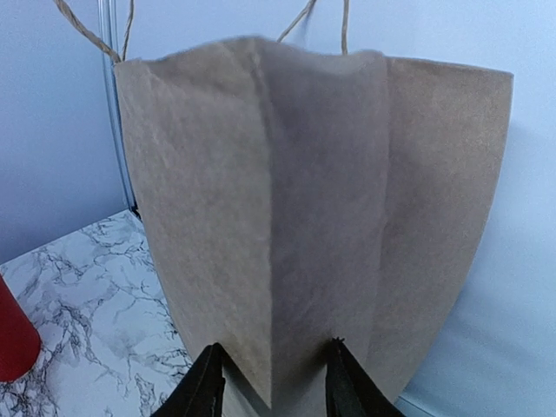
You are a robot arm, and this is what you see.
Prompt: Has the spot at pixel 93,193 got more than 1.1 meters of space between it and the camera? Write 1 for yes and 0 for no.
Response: 0

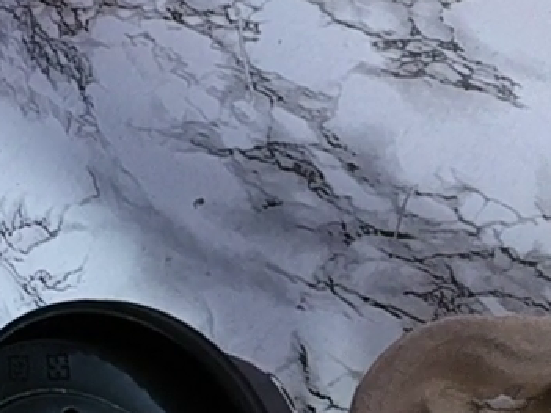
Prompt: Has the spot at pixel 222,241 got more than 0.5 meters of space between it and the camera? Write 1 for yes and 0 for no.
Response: 0

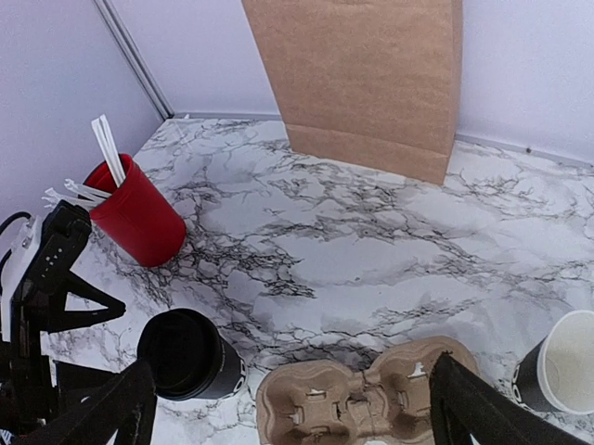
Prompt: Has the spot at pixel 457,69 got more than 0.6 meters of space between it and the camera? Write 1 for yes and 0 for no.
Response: 0

